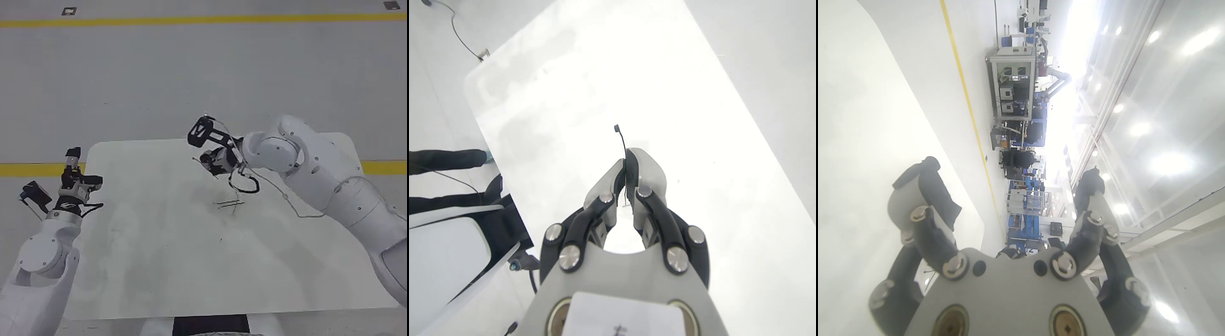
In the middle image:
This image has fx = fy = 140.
Q: I want the one farther from the camera, the spot at pixel (569, 256) or the table at (695, 111). Answer in a sentence.
A: Looking at the spot at pixel (569, 256) and the table at (695, 111), the one further back is the table at (695, 111).
Q: Which is at less depth: the spot at pixel (707, 103) or the spot at pixel (531, 107)? Answer in a sentence.
A: Looking at the spot at pixel (707, 103) and the spot at pixel (531, 107), what sits nearer the lens is the spot at pixel (707, 103).
Q: Camera-wise, the spot at pixel (487, 134) or the spot at pixel (595, 44), which is closer? Answer in a sentence.
A: Comparing how far the spot at pixel (487, 134) and the spot at pixel (595, 44) are from the camera, the nearer is the spot at pixel (595, 44).
Q: Along the viewing direction, how far away is the spot at pixel (591, 112)? Answer in a sentence.
A: Seen from the camera, the spot at pixel (591, 112) lies at a depth of 13.2 in.
Q: What is the depth value of the spot at pixel (535, 138)? Answer in a sentence.
A: In camera coordinates, the spot at pixel (535, 138) has a depth of 14.4 in.
